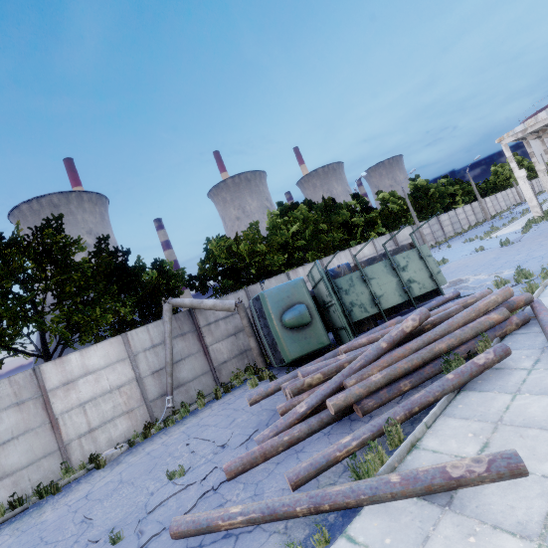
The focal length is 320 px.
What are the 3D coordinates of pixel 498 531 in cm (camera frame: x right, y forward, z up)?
(253, 383, -291)

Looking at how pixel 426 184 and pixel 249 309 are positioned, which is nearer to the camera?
pixel 249 309

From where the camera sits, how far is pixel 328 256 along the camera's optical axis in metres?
20.4

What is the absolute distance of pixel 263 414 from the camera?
9.60 m

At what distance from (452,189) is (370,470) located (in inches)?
2407

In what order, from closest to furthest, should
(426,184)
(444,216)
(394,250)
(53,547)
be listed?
(53,547)
(394,250)
(444,216)
(426,184)

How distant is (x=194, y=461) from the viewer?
821cm

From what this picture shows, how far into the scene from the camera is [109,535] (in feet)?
19.8

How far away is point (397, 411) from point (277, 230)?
1624 centimetres

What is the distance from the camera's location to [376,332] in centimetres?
977

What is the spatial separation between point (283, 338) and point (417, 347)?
4.89 metres

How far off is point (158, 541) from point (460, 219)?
56186 millimetres

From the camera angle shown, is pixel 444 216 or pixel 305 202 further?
pixel 444 216

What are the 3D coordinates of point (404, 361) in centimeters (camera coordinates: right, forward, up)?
(308, 777, -206)

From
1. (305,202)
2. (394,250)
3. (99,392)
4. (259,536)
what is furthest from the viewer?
(305,202)

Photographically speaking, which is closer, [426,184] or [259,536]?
[259,536]

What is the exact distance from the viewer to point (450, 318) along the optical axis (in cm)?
871

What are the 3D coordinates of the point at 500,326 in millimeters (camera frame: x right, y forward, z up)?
(5894, 8577, -1358)

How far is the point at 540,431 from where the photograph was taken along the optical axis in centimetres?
505

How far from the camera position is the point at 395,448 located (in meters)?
5.89

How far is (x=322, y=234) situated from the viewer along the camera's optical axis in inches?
972

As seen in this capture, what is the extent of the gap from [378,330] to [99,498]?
8.85 meters

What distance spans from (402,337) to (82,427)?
1101 centimetres
